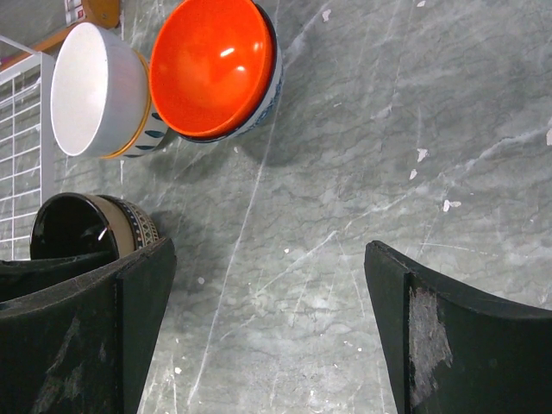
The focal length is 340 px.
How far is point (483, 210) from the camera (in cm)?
22.6
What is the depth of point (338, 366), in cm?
26.3
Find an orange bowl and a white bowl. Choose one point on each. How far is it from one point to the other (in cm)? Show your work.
Orange bowl: pixel (211, 56), depth ≈ 28.4 cm
White bowl: pixel (100, 90), depth ≈ 28.7 cm
Gap across the image ≈ 10.0 cm
Depth gap = 28.7 - 28.4 = 0.3 cm
Straight-line distance = sqrt(gap across the image^2 + depth gap^2) = sqrt(10.0^2 + 0.3^2) = 10.0 cm
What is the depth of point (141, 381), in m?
0.11
